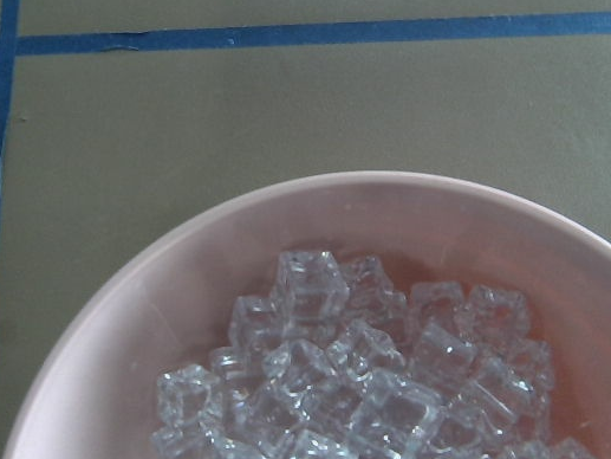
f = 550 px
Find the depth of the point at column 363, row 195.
15.2 centimetres

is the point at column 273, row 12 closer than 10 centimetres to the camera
no

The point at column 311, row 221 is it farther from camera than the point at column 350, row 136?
no

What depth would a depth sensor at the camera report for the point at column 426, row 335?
19.1 centimetres

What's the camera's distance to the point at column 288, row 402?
19.1 centimetres

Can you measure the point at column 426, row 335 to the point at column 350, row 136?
10.1 centimetres

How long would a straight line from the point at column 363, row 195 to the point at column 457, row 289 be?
6.4 centimetres

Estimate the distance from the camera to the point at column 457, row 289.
19.3 centimetres

